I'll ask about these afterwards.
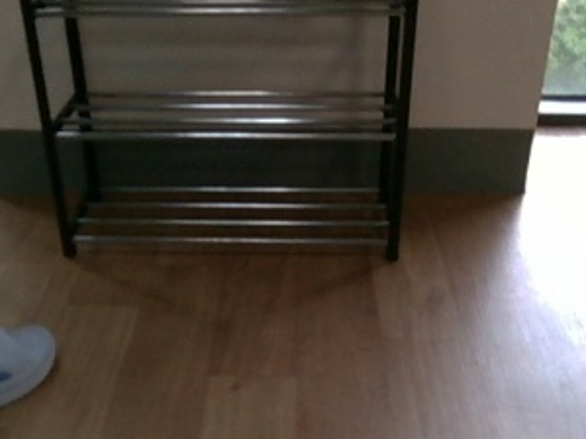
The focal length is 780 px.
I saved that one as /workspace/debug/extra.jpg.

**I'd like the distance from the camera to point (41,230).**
Seen from the camera, point (41,230) lies at a depth of 127.1 cm.

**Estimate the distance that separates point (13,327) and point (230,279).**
The 3D distance between point (13,327) and point (230,279) comes to 31.2 cm.

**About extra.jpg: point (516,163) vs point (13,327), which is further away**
Of point (516,163) and point (13,327), the one sitting further away is point (516,163).

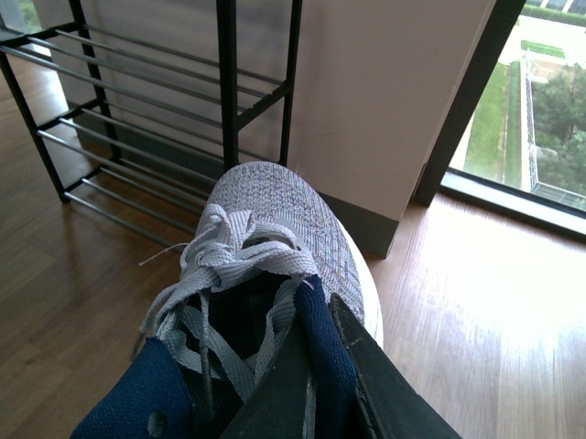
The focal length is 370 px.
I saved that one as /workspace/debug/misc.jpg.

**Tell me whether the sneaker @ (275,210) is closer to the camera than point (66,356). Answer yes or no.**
yes

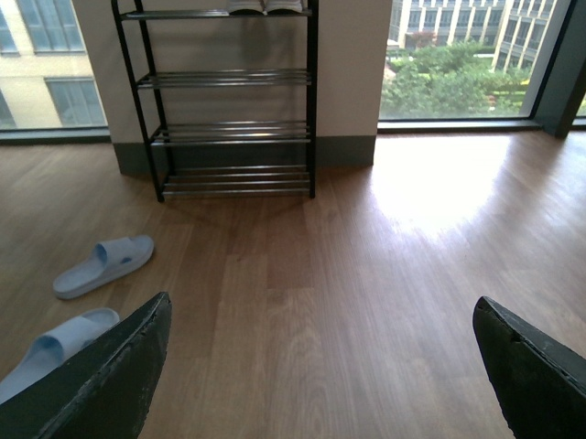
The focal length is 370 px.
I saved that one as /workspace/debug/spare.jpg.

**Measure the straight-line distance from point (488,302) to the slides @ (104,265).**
The 3D distance between point (488,302) and the slides @ (104,265) comes to 90.2 cm.

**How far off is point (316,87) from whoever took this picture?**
Point (316,87) appears at a camera distance of 109.6 cm.

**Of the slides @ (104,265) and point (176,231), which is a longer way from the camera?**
Between point (176,231) and the slides @ (104,265), the one that lies farther from the camera is point (176,231).

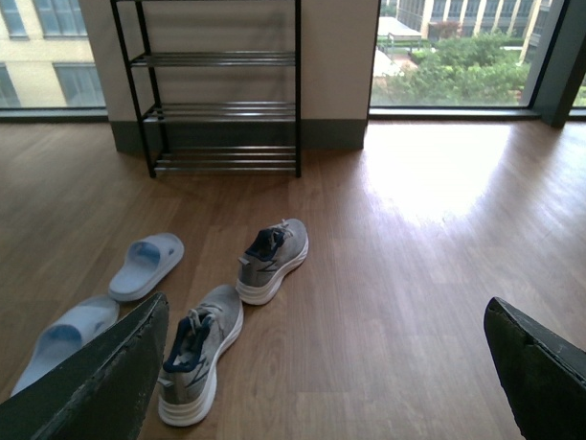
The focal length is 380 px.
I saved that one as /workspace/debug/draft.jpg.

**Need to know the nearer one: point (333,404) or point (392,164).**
Of point (333,404) and point (392,164), the one in front from the camera's view is point (333,404).

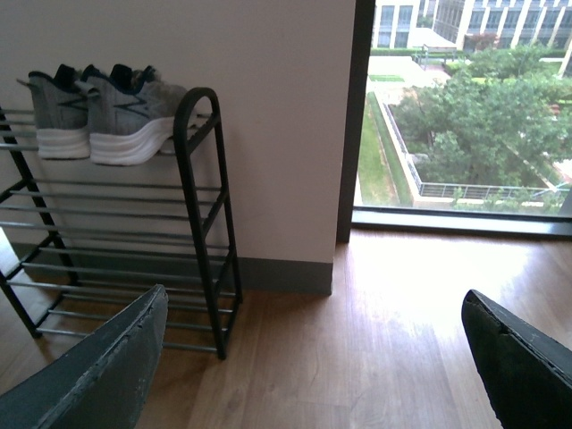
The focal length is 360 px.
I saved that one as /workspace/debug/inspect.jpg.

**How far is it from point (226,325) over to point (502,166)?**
The vector from point (226,325) to point (502,166) has a length of 100.2 cm.

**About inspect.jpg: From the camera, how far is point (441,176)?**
The z-distance from the camera to point (441,176) is 120.0 cm.

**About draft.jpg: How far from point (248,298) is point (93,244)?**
The estimated distance from point (248,298) to point (93,244) is 46.0 cm.

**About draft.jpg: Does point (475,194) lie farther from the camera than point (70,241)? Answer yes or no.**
yes

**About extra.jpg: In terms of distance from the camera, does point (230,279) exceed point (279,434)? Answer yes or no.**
yes

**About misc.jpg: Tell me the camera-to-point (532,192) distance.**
In camera coordinates, point (532,192) has a depth of 105.3 cm.

